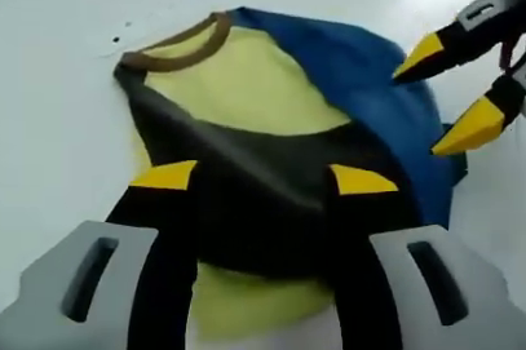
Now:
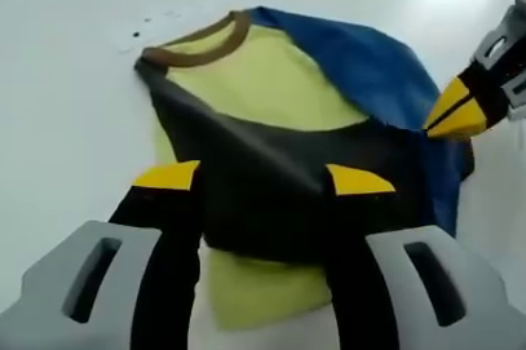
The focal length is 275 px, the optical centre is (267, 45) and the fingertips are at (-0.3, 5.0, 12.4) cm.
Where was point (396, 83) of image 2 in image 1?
[381, 82]
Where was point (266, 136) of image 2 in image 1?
[247, 142]
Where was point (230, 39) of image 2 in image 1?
[211, 41]
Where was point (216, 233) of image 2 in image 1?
[204, 239]
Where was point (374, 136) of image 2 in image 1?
[359, 138]
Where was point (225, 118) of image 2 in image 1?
[204, 124]
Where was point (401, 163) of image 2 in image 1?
[389, 165]
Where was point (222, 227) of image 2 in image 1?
[209, 235]
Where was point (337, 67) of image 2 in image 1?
[321, 68]
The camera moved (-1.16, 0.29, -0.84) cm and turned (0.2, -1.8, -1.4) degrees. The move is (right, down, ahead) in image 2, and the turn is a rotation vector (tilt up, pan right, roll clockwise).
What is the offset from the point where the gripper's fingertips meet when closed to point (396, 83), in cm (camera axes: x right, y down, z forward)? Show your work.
In image 1: (381, 82)
Lens distortion: too large to triangulate
Estimated depth ≈ 25.1 cm
Right of the camera ≈ 12.9 cm
Down from the camera ≈ 3.7 cm
From the fingertips = (right, down, depth) - fingertips = (12.9, 3.7, 25.1) - (-0.3, 5.0, 12.4) = (13.2, -1.3, 12.7) cm
Is that point where the fingertips would close? no
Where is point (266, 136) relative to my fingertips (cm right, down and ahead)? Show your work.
In image 1: (247, 142)
Lens distortion: too large to triangulate
Estimated depth ≈ 21.4 cm
Right of the camera ≈ 0.0 cm
Down from the camera ≈ 7.3 cm
From the fingertips = (right, down, depth) - fingertips = (0.0, 7.3, 21.4) - (-0.3, 5.0, 12.4) = (0.3, 2.3, 9.0) cm
Is that point where the fingertips would close? no
